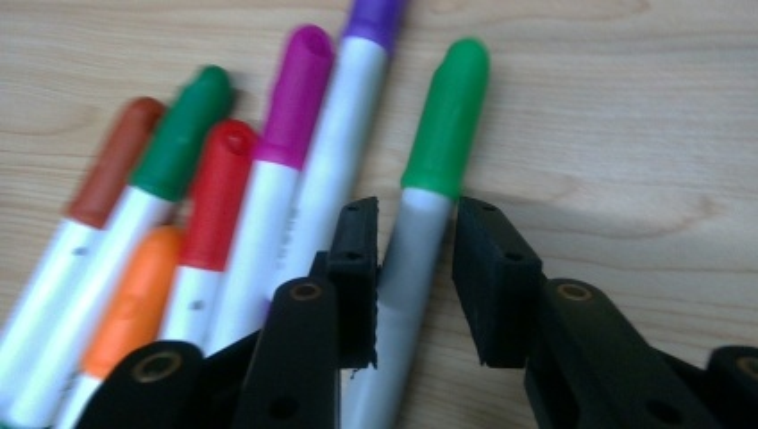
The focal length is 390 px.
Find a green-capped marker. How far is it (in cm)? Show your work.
Position in the image: (161, 176)
Opposite edges: (152, 194), (220, 68)
Span in pixels = √((220 − 152)² + (194 − 68)²) = 143 px
Real span ≈ 4.7 cm
Distance = focal length × real span ÷ span in pixels = 390 × 4.7 ÷ 143 = 12.8 cm
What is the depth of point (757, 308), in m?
0.10
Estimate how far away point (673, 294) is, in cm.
9.9
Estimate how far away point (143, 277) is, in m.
0.12
